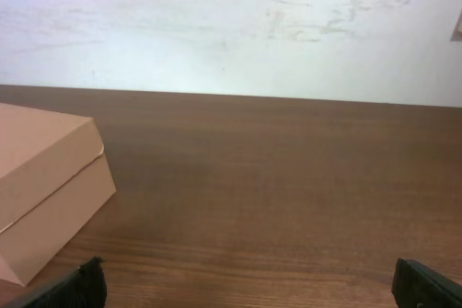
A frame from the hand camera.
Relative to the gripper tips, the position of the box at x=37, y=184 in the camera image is higher.
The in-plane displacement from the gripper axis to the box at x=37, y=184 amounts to 18.3 centimeters to the left and 4.8 centimeters down.
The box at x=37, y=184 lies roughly 24.1 centimeters from the fingertips.
